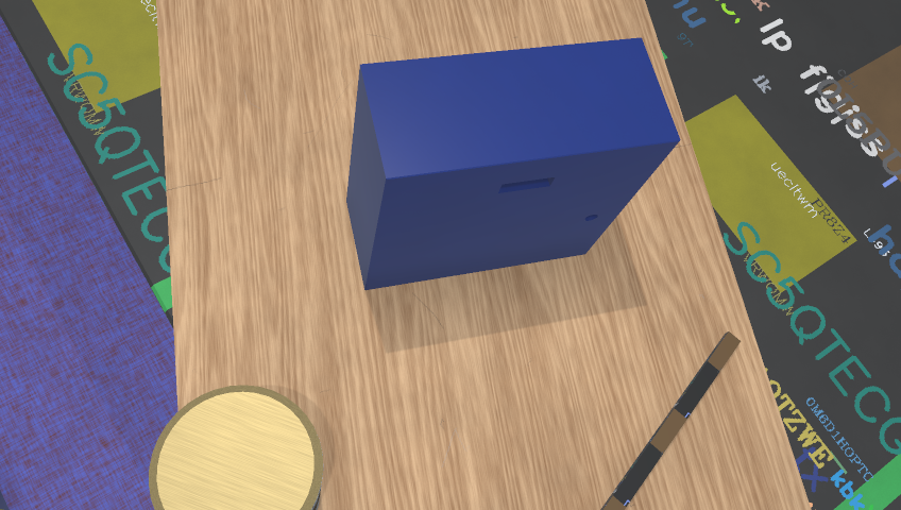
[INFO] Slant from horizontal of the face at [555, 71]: 0 degrees
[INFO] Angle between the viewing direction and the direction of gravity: 25 degrees
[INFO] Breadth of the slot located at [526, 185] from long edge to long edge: 1.0 cm
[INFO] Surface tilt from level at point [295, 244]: 0 degrees
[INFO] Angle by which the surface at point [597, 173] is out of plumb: 0 degrees
